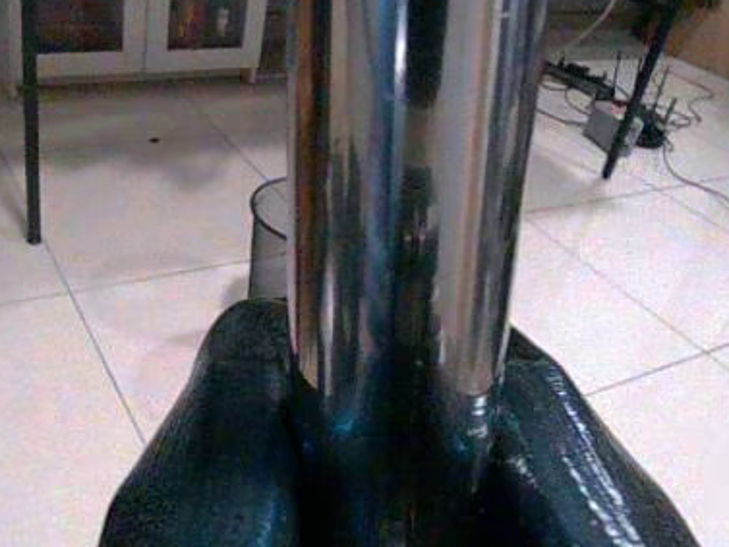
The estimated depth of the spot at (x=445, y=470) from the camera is 6.5 cm.
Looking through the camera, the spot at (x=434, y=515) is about 6.6 cm away.
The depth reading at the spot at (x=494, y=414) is 6.7 cm.
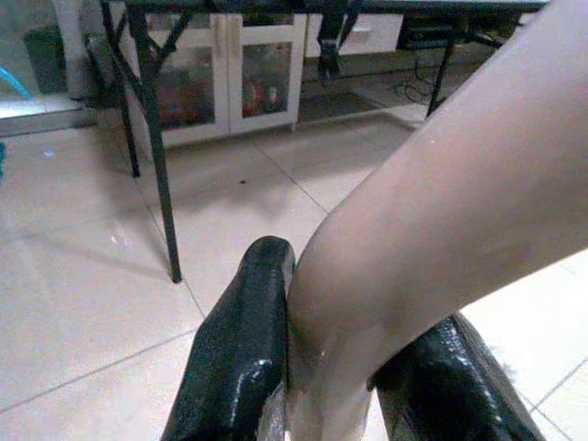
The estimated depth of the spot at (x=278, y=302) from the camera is 6.3 cm.
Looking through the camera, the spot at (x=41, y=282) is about 94.1 cm away.
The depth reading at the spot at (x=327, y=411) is 7.5 cm.
